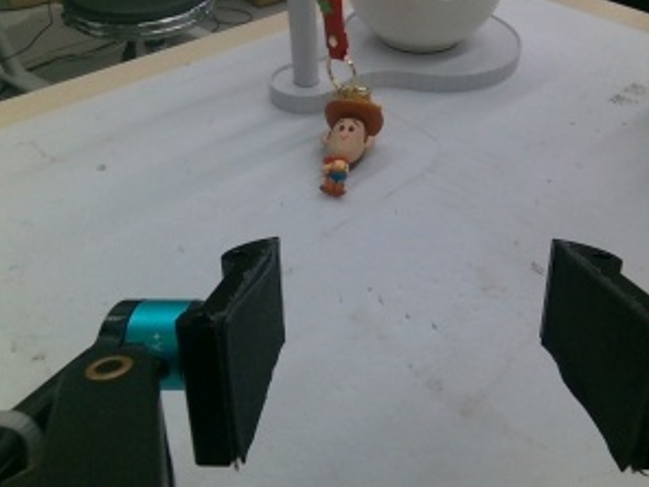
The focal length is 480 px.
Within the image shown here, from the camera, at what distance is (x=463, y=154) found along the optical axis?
33.1 cm

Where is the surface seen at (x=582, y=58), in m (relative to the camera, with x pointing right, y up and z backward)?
(0.245, 0.177, -0.433)

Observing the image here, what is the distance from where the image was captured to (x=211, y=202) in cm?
30.1

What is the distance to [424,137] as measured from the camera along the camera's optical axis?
1.134ft

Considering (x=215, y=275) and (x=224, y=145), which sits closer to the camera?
(x=215, y=275)

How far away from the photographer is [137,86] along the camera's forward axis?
403mm

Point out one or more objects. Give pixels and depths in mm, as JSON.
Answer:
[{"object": "keychain", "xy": [345, 141], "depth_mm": 309}, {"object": "desk", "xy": [66, 227], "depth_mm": 290}, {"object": "white stand", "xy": [419, 71], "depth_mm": 388}, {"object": "bowl", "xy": [424, 14], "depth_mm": 365}]

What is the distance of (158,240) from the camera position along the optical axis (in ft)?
0.919

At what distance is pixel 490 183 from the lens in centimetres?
30.9

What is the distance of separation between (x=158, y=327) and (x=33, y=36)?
7.369 ft

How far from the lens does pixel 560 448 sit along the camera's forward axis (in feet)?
0.620

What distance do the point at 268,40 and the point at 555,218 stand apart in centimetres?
31.8

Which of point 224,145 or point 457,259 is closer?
point 457,259

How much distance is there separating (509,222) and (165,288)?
20.1 centimetres

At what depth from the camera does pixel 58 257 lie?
0.895ft

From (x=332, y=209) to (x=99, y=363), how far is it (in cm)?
23.0

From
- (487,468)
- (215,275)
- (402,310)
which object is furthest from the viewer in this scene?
(215,275)

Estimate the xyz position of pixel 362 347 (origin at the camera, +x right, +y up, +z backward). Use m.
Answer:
(0.019, -0.050, -0.226)
